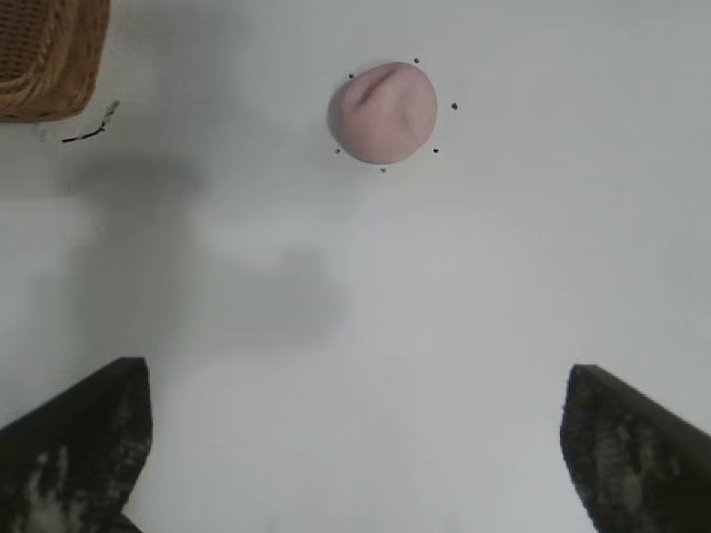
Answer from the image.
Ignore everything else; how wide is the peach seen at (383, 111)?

7.6cm

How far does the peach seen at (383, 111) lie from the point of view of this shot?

36.2cm

